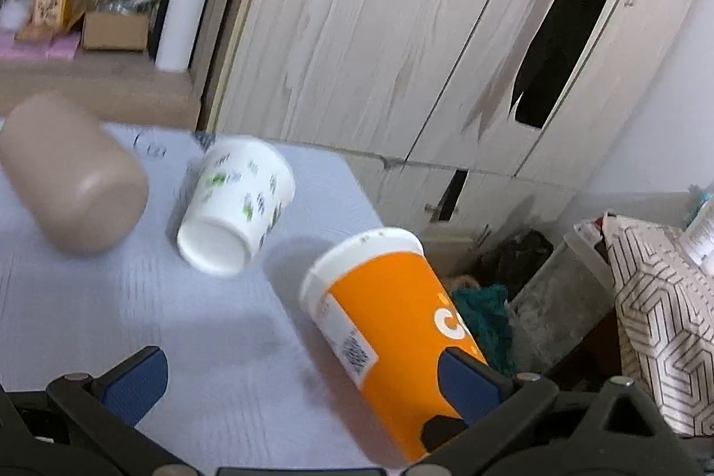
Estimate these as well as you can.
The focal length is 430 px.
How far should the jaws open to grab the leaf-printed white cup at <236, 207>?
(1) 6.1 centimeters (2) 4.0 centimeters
1

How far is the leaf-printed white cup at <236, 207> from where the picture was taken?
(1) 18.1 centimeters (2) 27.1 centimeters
2

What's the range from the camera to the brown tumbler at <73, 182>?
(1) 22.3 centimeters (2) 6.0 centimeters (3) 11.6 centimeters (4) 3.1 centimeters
1

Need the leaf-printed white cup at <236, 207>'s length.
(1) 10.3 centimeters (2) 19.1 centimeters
1

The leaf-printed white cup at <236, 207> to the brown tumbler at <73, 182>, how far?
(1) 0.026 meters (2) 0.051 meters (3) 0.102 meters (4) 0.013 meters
3

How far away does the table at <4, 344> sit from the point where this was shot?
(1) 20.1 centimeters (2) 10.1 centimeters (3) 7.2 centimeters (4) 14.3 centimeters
1

